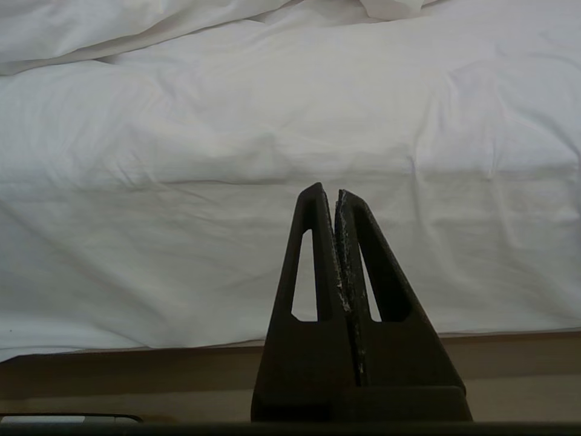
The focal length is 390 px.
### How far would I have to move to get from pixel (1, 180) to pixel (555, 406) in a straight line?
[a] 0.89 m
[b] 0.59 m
[a]

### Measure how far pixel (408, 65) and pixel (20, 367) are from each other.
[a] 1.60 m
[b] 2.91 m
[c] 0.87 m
[c]

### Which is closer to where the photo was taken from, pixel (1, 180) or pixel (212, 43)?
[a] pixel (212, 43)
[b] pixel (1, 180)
[b]

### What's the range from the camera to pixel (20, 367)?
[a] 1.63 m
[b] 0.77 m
[b]

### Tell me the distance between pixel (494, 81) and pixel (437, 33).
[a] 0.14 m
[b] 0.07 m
[a]

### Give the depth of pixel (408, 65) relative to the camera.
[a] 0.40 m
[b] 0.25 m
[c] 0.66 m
[a]

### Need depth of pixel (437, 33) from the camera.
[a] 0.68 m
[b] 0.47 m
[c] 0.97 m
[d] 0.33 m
[b]

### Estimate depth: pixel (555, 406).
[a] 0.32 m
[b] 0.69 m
[b]

